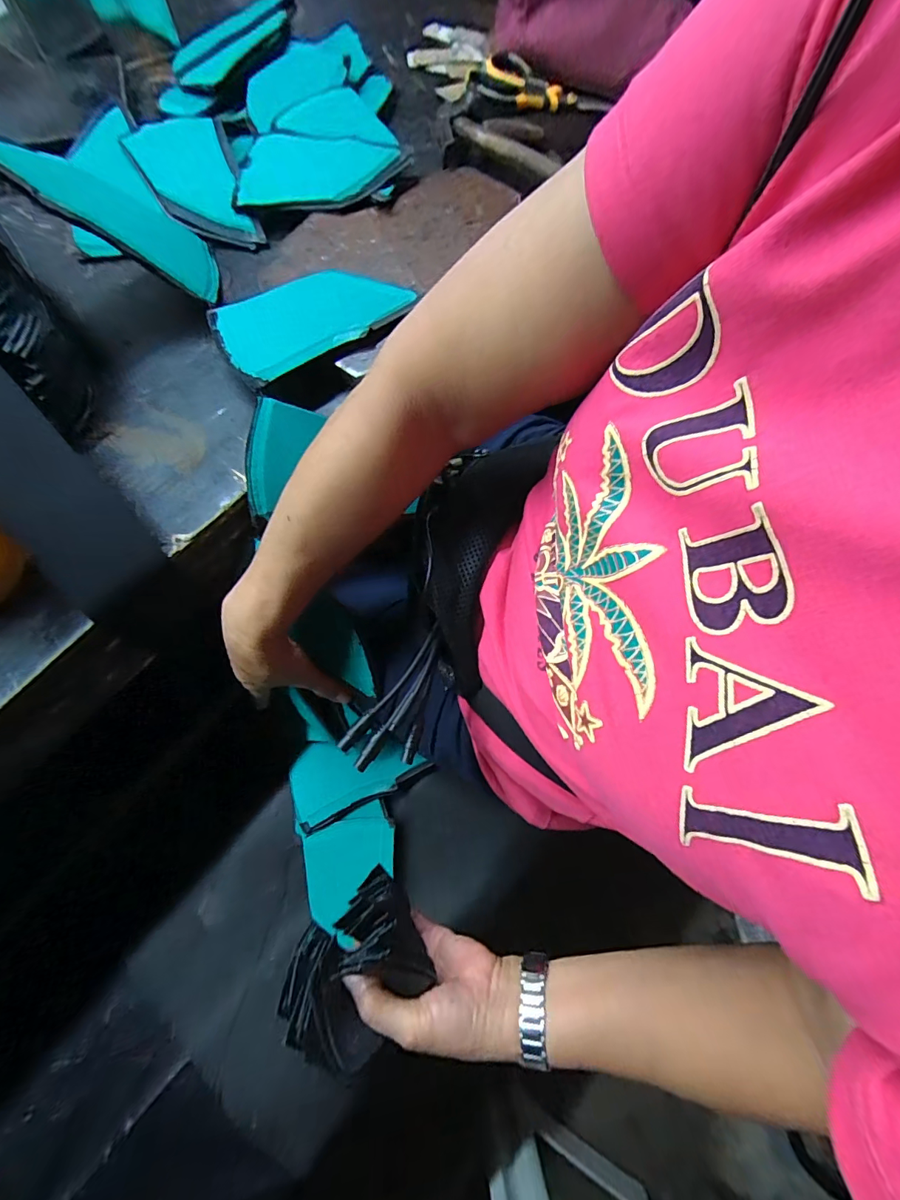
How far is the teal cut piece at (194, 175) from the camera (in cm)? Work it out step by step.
Endpoints: (179, 118), (238, 247)
Physical size ≈ 14.2 cm
Apparent size = √((238 − 179)² + (247 − 118)²) = 142 px
Focal length ≈ 440 px
Depth = focal length × physical size / apparent size = 440 × 14.2 / 142 = 44.0 cm
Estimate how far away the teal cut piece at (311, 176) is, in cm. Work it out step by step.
Endpoints: (239, 171), (399, 173)
Physical size ≈ 15.4 cm
Apparent size = √((399 − 239)² + (173 − 171)²) = 160 px
Depth = focal length × physical size / apparent size = 440 × 15.4 / 160 = 42.4 cm
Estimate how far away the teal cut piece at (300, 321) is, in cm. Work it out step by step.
Endpoints: (236, 369), (406, 288)
Physical size ≈ 15.9 cm
Apparent size = √((406 − 236)² + (369 − 288)²) = 188 px
Depth = focal length × physical size / apparent size = 440 × 15.9 / 188 = 37.2 cm
